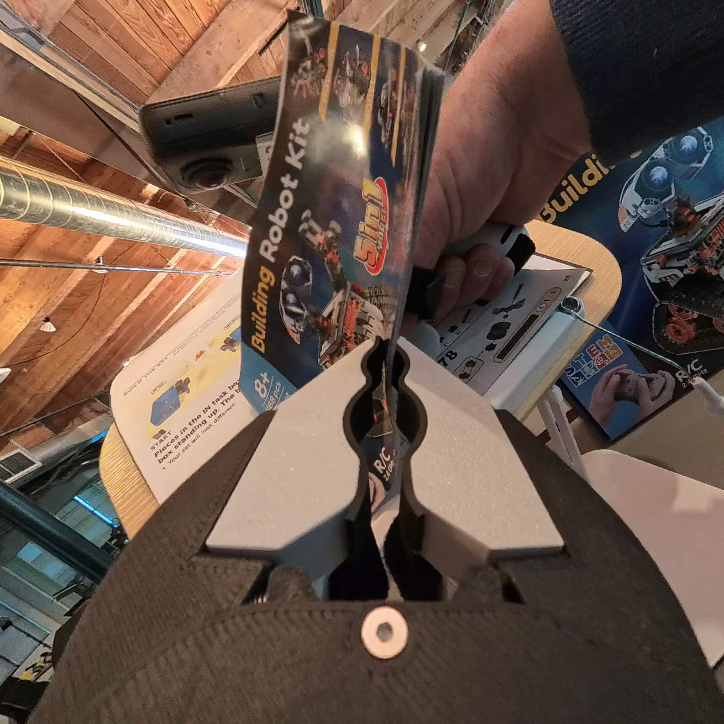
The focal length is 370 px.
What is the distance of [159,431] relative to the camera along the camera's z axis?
264 millimetres

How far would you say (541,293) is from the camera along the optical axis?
8.21 inches

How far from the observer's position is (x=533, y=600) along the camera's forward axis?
2.08 inches

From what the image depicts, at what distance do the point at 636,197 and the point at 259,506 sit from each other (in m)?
0.346

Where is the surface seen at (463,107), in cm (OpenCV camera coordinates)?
(4.3, -10.4, 15.3)

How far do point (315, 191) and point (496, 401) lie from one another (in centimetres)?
12.4

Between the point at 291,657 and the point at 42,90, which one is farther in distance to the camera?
the point at 42,90

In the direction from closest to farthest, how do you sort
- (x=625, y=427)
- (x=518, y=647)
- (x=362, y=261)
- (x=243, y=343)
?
(x=518, y=647)
(x=362, y=261)
(x=243, y=343)
(x=625, y=427)

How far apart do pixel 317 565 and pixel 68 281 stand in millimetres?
4100

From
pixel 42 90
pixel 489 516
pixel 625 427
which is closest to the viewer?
pixel 489 516

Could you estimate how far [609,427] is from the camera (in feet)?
1.047

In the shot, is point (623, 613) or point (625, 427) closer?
point (623, 613)

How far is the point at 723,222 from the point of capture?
0.884 ft

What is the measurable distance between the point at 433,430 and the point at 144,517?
0.223m

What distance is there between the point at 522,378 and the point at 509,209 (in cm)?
8.7

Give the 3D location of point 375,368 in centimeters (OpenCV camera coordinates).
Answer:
(0.5, 0.3, 12.1)

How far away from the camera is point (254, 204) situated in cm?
455.0

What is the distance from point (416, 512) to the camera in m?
0.068

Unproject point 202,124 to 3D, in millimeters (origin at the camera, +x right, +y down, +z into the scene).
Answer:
(-67, -102, 170)

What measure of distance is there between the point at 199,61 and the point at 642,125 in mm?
3698

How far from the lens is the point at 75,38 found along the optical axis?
2272mm

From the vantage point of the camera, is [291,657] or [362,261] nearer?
[291,657]

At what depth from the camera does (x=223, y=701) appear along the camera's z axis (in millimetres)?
43
